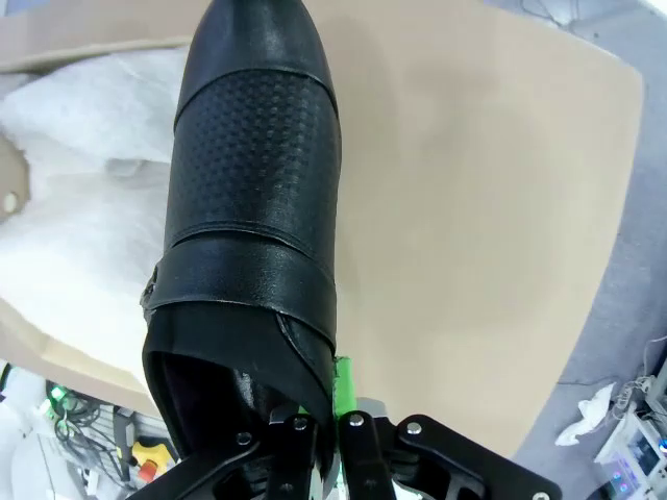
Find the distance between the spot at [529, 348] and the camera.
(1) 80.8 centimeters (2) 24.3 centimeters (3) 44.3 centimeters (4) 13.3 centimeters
(3) 44.3 centimeters
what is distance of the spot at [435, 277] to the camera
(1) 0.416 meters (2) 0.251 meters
(1) 0.416 meters
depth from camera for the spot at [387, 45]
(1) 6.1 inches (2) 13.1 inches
(2) 13.1 inches
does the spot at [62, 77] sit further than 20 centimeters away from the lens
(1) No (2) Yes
(2) Yes
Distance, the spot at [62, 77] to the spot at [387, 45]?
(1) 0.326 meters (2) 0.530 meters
(1) 0.326 meters
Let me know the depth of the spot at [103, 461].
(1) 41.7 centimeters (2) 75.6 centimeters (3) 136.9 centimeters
(2) 75.6 centimeters
